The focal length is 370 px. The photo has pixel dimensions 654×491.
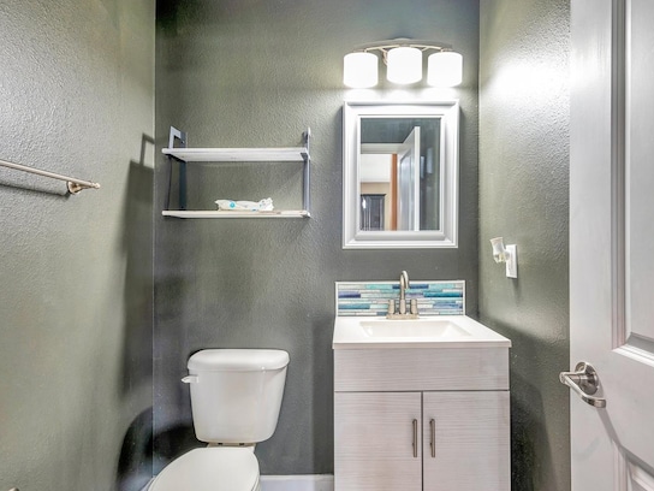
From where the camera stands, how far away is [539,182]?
1.15 metres

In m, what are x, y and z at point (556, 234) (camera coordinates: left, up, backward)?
(-0.68, 0.03, -1.05)

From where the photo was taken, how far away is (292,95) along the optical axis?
177 cm

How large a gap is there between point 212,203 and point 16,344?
0.94 meters

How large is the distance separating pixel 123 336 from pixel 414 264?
1.31m

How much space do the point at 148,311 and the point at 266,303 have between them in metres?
0.54

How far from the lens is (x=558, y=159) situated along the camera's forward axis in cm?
105

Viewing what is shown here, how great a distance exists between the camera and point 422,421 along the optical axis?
4.17ft

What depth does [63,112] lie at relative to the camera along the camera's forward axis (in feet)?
3.96

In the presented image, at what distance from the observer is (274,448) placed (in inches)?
68.9

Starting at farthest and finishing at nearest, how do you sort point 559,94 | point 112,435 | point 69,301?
1. point 112,435
2. point 69,301
3. point 559,94

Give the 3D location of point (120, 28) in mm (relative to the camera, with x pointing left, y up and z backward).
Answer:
(817, 864, -1505)

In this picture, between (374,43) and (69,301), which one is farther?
(374,43)

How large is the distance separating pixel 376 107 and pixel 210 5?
0.93 m

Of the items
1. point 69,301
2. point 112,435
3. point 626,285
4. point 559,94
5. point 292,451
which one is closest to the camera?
point 626,285

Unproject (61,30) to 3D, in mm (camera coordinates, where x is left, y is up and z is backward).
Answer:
(826, 671, -1191)

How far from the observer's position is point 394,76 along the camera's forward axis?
168 centimetres

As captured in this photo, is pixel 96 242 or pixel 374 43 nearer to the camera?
pixel 96 242

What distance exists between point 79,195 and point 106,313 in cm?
46

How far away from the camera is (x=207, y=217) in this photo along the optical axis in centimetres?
174

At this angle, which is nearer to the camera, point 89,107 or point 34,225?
point 34,225

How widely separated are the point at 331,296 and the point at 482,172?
36.4 inches

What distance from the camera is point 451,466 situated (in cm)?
126
